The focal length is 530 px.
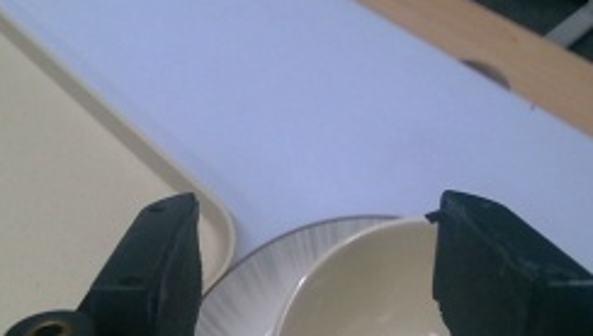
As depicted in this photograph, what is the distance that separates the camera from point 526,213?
11.39 inches

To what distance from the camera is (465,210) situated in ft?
0.306

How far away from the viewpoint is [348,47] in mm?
368

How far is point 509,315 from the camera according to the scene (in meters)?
0.078

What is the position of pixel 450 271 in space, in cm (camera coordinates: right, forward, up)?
(2.8, 9.6, -1.9)

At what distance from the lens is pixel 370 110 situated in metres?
0.331

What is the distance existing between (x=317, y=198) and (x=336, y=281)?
106mm

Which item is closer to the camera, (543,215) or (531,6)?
(543,215)

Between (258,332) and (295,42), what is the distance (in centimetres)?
21.4

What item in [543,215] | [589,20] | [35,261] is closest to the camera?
[35,261]

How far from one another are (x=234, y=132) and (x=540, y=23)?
1532 millimetres

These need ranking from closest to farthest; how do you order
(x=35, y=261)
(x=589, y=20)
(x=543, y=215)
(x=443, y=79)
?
(x=35, y=261)
(x=543, y=215)
(x=443, y=79)
(x=589, y=20)

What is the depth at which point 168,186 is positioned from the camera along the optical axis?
0.279 metres

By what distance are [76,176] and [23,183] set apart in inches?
1.10

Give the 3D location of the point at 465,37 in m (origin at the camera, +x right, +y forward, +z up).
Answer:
(0.128, 0.415, 0.099)

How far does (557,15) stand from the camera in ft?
5.295

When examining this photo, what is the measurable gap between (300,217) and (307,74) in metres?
0.113

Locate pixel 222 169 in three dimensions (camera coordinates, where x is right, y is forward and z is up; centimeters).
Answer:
(-4.2, 29.4, -0.1)

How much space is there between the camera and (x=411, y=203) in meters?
0.288

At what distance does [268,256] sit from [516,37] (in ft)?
0.978

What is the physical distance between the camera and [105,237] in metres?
0.258

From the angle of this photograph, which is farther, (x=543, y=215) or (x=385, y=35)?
(x=385, y=35)

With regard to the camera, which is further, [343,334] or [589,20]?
[589,20]
